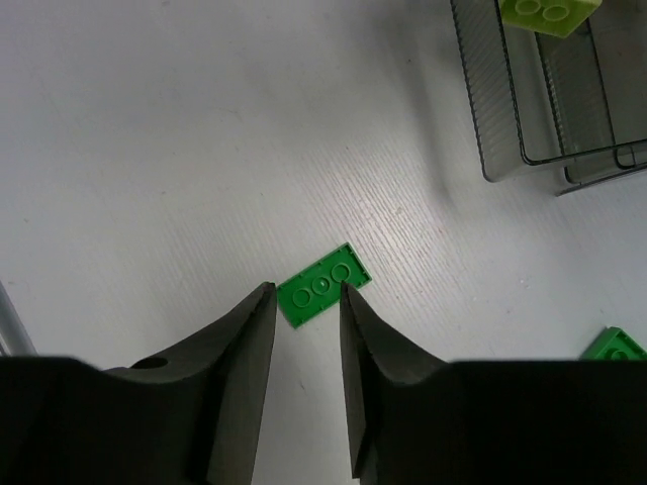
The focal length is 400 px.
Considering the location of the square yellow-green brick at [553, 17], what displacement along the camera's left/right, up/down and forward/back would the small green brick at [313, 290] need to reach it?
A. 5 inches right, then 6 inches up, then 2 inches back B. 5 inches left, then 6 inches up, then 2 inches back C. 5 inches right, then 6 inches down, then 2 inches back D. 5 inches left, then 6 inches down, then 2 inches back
A
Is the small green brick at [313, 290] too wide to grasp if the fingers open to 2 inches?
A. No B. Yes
A
